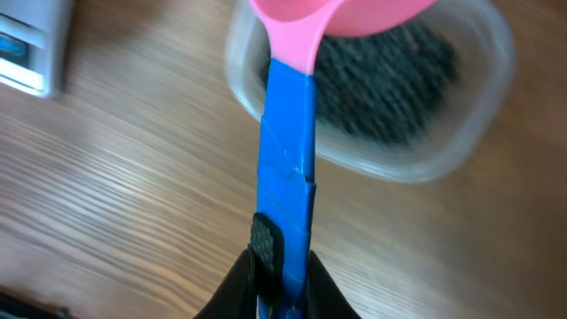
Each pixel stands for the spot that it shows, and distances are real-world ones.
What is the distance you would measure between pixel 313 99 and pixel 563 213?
1.014 feet

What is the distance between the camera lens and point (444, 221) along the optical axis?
26.5 cm

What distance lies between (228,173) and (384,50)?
17.1 centimetres

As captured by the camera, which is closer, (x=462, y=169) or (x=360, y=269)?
(x=462, y=169)

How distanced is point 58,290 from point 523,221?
498 millimetres

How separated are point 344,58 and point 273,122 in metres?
0.150

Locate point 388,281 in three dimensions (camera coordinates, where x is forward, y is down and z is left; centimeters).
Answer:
(28.5, 12.2, -10.8)

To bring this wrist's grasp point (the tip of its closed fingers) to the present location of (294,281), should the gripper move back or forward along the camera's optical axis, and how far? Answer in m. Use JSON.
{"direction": "back", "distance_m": 0.019}

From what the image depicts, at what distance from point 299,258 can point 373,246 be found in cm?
22.9

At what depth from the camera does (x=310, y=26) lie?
0.066m

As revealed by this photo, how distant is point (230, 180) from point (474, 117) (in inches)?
8.78

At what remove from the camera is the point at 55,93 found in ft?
0.916

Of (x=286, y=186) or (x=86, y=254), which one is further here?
(x=86, y=254)

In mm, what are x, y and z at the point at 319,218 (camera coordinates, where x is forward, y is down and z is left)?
(278, 57, -38)

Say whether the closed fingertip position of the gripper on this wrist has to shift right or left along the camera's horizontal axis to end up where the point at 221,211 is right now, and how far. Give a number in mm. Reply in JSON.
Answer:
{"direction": "left", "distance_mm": 59}

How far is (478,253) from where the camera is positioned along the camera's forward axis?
0.880ft

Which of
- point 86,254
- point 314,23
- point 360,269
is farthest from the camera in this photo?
point 86,254

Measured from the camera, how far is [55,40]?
25.3 cm

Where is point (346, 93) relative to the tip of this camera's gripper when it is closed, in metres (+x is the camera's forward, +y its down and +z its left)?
(0.120, -0.084, -0.050)

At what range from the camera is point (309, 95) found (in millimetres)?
68

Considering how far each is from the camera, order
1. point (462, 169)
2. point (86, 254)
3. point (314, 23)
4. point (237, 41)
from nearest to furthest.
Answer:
point (314, 23)
point (237, 41)
point (462, 169)
point (86, 254)

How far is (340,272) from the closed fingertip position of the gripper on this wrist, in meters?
0.218

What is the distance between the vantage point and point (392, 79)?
208mm

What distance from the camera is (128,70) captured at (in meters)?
0.266

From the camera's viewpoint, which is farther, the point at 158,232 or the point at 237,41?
the point at 158,232

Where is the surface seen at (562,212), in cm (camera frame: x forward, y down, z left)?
(25.1, 4.7, -24.8)

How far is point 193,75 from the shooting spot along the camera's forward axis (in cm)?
26.0
